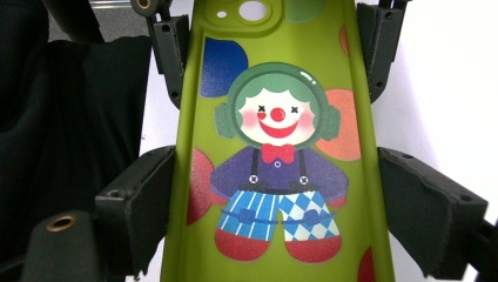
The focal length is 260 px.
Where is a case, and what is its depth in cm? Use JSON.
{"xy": [276, 146], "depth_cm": 8.6}
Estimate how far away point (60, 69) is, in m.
0.256
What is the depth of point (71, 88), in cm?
24.8
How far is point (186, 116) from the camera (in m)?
0.088
